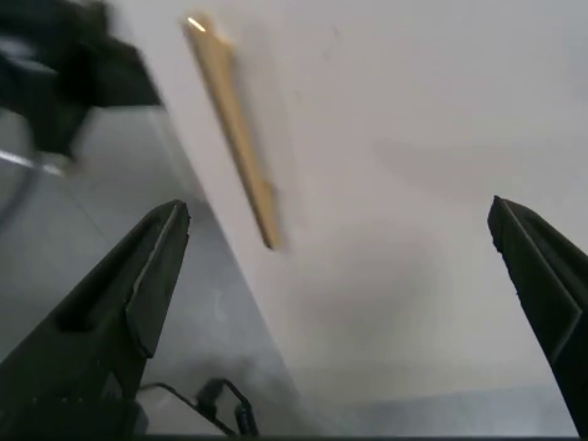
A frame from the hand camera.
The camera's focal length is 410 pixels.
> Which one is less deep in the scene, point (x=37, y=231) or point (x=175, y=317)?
Point (x=37, y=231).
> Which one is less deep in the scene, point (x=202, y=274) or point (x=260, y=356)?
Point (x=260, y=356).
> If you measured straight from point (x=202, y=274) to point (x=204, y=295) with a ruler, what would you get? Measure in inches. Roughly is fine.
2 inches.
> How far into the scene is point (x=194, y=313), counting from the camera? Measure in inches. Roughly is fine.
36 inches.
